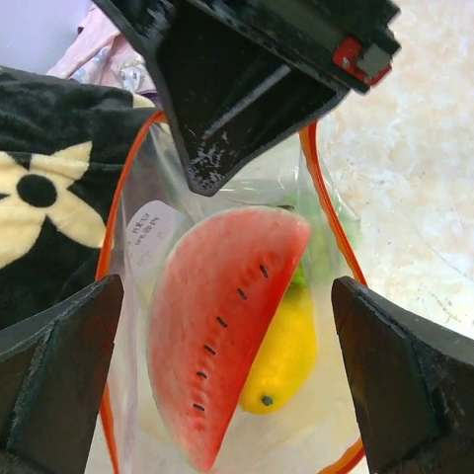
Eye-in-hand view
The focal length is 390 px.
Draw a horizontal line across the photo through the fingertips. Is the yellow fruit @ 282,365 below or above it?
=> below
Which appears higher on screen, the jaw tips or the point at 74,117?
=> the point at 74,117
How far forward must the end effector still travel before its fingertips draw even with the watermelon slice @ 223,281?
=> 2.9 centimetres
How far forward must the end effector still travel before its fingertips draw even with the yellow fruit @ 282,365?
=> 2.4 centimetres
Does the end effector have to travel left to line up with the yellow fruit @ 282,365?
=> no
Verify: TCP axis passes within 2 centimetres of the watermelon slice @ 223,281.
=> no
